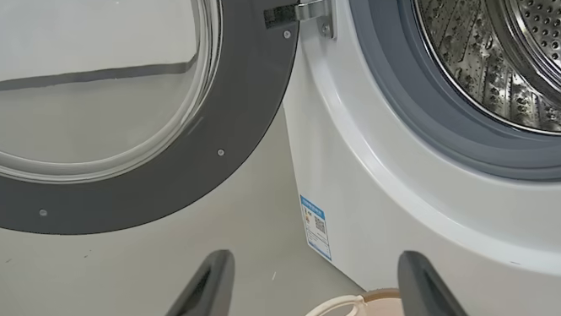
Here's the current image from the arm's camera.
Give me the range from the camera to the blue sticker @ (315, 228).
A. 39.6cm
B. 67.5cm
B.
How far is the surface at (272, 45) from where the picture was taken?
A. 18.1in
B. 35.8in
A.
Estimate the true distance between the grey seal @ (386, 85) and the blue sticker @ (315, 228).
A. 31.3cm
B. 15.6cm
A.
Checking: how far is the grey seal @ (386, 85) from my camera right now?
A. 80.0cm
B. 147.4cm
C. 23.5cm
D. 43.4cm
D.
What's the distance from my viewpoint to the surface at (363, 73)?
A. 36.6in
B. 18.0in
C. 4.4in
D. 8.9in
B.
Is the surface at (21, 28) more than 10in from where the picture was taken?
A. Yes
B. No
A.
